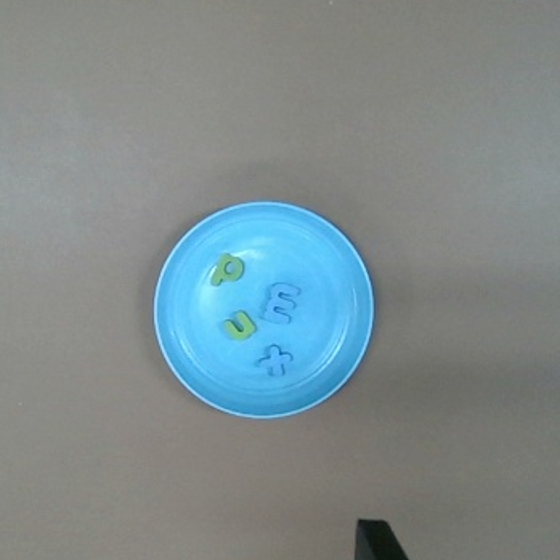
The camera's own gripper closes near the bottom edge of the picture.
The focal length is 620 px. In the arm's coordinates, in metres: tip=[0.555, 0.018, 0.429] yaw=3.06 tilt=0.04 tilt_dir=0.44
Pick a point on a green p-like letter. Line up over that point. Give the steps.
Green p-like letter: pixel (231, 265)
Spot straight below the gripper: (215, 336)
Gap right in the picture ≈ 0.017 m
Gap up in the picture ≈ 0.068 m
Picture right, in the arm's axes = (cos(yaw), sin(yaw)) = (cos(3.06), sin(3.06)) = (-0.997, 0.082)
Picture up, in the arm's axes = (-sin(yaw), cos(yaw)) = (-0.082, -0.997)
Move = gap right · picture right + gap up · picture up = 0.017 · (-0.997, 0.082) + 0.068 · (-0.082, -0.997) = (-0.023, -0.066) m
New position = tip + move = (0.555, 0.018) + (-0.023, -0.066) = (0.532, -0.048) m
Length of the move = √((-0.023)² + (-0.066)²) = 0.070 m
Lined up before moving (within 0.02 m)? 0.070 ≥ 0.02, so no
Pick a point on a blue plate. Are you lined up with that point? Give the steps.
Blue plate: pixel (263, 292)
Spot straight below the gripper: (215, 336)
Gap right in the picture ≈ 0.047 m
Gap up in the picture ≈ 0.041 m
Picture right, in the arm's axes = (cos(yaw), sin(yaw)) = (cos(3.06), sin(3.06)) = (-0.997, 0.082)
Picture up, in the arm's axes = (-sin(yaw), cos(yaw)) = (-0.082, -0.997)
Move = gap right · picture right + gap up · picture up = 0.047 · (-0.997, 0.082) + 0.041 · (-0.082, -0.997) = (-0.050, -0.037) m
New position = tip + move = (0.555, 0.018) + (-0.050, -0.037) = (0.505, -0.019) m
Length of the move = √((-0.050)² + (-0.037)²) = 0.062 m
Lined up (within 0.02 m)? 0.062 ≥ 0.02, so no
